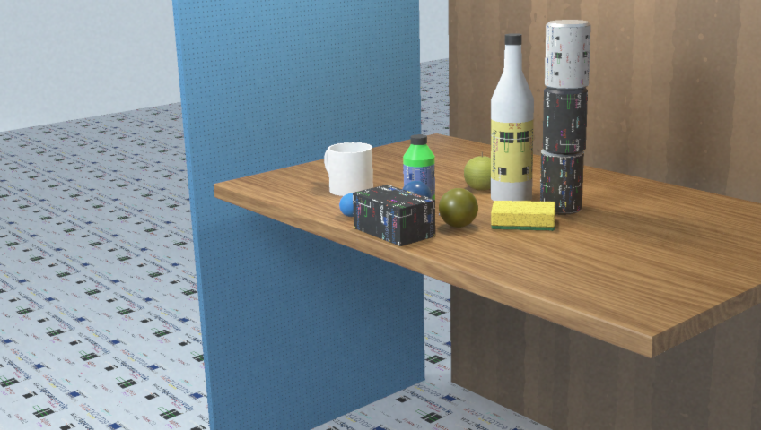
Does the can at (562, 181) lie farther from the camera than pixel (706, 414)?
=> no
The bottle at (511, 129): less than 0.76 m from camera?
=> no
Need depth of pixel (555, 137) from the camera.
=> 1.71 m
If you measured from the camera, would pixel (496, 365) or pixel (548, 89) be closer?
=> pixel (548, 89)
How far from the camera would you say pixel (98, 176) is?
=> 4.76 m
